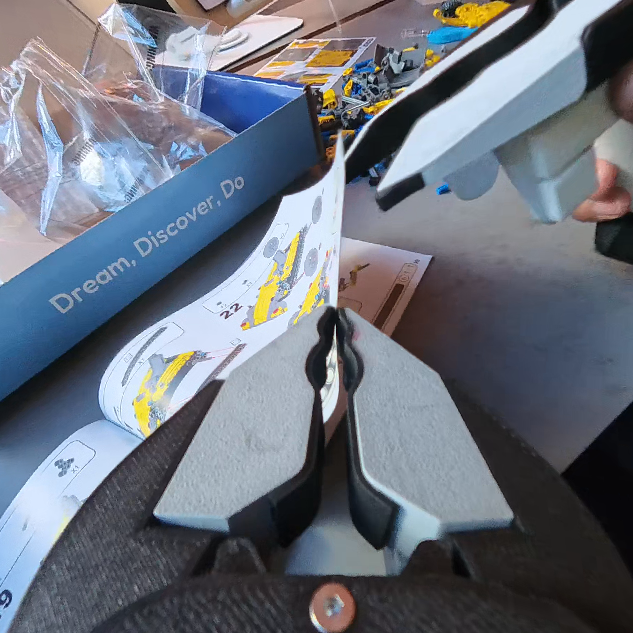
Along the optical axis, pixel [74, 43] is offset behind pixel [122, 131] by 6.0 inches.
Measured in 3D, the distance from pixel [74, 43] to pixel [25, 226] is 11.6 inches.
Along the camera's viewing axis, pixel [25, 226] is 9.9 inches out.
Depth-wise, of pixel [612, 237] and pixel [203, 58], the nearer is pixel [612, 237].
The estimated depth of pixel [290, 242] from the camera is 8.3 inches.
Judging by eye, pixel [266, 506] is 2.6 inches from the camera.
